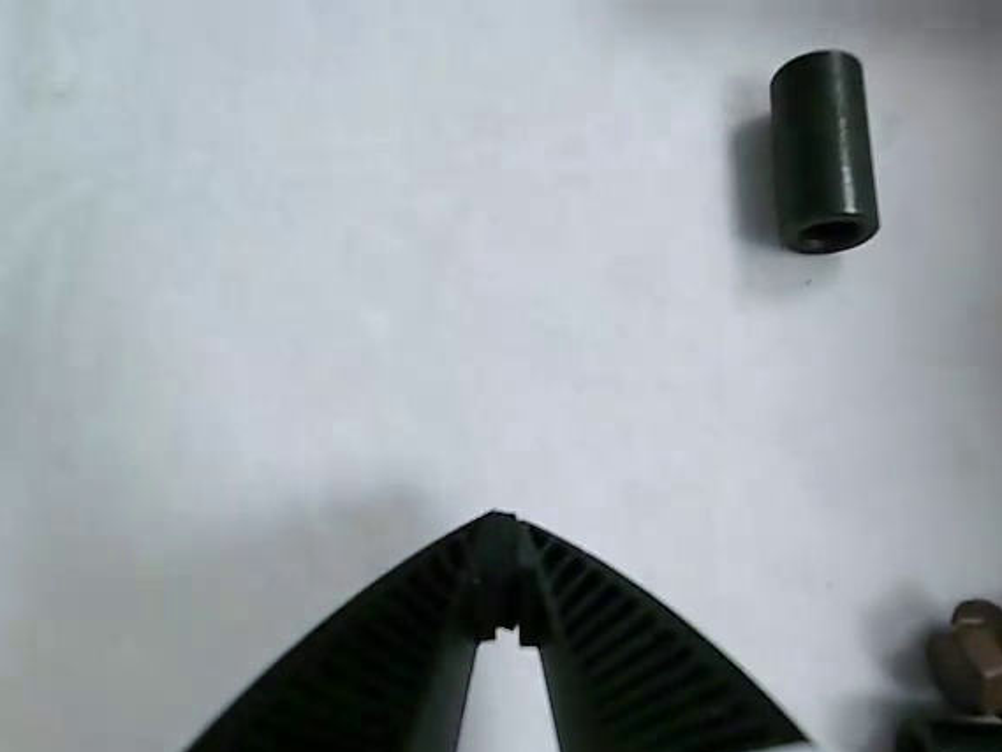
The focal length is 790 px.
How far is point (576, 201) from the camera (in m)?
0.17
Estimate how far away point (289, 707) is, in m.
0.09
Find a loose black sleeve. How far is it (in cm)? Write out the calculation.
Position in the image: (821, 150)
Endpoints: (809, 53), (831, 252)
Size in pixels = √((831 − 809)² + (252 − 53)²) = 200 px
True size ≈ 3.9 cm
Depth = focal length × true size ÷ size in pixels = 790 × 3.9 ÷ 200 = 15.4 cm
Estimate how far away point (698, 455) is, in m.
0.15
